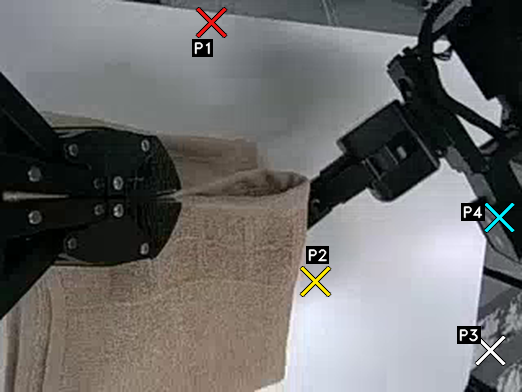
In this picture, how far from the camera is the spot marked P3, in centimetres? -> 260.6
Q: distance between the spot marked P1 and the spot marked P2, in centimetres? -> 26.2
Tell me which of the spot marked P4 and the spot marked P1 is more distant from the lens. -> spot marked P1
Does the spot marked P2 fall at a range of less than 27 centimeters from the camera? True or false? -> False
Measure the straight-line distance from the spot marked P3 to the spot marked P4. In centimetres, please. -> 313.7
